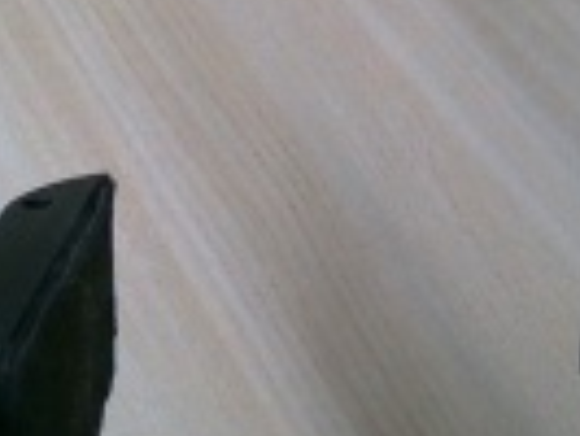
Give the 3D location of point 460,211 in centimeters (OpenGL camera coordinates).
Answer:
(3.0, 0.1, -16.8)

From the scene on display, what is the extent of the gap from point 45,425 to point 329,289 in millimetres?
95

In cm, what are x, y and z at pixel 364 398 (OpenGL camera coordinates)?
(1.2, -3.0, -16.2)

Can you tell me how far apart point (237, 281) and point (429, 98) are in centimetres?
4.8

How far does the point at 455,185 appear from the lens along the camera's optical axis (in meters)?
0.169

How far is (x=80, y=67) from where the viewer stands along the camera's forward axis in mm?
182

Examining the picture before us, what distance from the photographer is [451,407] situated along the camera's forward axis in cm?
16.1

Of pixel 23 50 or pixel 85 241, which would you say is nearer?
pixel 85 241

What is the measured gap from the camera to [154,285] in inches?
6.72

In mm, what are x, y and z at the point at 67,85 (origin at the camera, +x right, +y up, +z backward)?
(-43, 26, -181)

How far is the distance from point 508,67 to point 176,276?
0.071m

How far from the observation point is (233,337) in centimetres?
16.7

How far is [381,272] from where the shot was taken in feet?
0.547

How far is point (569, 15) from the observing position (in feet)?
0.568

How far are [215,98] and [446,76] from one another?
1.69 inches

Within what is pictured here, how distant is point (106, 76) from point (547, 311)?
91mm

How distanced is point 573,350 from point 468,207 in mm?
30

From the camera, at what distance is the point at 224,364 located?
0.545 ft

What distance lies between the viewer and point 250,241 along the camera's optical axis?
0.559ft
